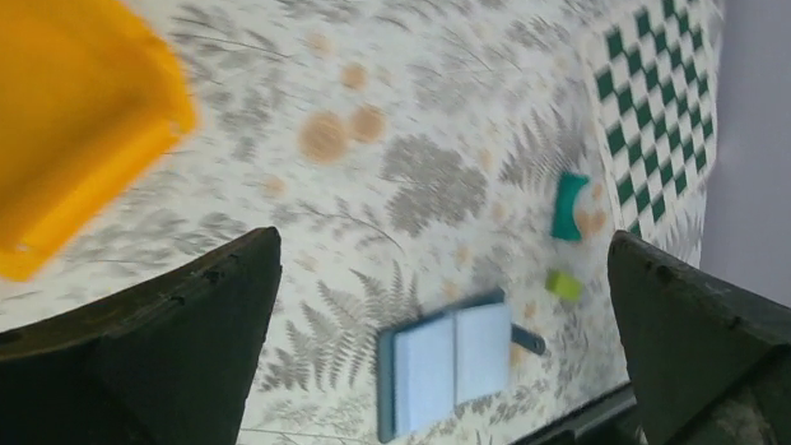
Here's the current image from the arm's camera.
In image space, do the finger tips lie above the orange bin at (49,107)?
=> no
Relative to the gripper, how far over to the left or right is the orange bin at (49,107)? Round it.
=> 21 cm left
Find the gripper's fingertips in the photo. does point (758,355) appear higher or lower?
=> lower
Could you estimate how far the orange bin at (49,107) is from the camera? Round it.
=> 29 cm
